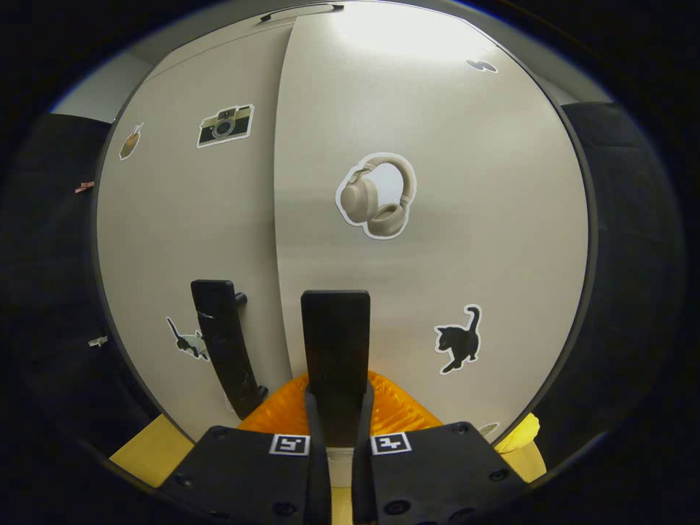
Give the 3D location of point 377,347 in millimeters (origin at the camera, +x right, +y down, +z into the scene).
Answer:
(18, 61, 139)

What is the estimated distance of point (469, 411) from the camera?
0.15m

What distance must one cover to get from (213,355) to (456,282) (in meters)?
0.17

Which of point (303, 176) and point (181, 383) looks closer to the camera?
point (303, 176)

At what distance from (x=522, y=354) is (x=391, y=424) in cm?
13.6

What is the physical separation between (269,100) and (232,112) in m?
0.04

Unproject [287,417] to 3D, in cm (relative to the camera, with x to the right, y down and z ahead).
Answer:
(-2.6, 7.7, 7.9)

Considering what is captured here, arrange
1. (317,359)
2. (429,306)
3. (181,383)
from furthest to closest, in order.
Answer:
(181,383), (429,306), (317,359)

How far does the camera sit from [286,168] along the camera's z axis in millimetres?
124

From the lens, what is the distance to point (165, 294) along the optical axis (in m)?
0.16

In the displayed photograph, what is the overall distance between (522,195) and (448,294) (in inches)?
3.63

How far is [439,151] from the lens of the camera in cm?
11.7

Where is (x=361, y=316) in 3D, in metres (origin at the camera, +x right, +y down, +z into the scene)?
(0.005, 0.026, 0.097)

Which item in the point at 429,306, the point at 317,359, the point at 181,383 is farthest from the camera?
the point at 181,383

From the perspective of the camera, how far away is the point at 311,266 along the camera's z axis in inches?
5.20

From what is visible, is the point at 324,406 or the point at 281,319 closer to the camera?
the point at 324,406

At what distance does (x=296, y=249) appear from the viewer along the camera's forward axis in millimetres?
131

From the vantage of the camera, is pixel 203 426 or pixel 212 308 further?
pixel 203 426

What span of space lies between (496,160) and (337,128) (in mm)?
103

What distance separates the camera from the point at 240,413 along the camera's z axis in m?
0.14

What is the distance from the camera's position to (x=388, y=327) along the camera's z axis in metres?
0.14

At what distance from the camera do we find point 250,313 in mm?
153

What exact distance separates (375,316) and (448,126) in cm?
14.4
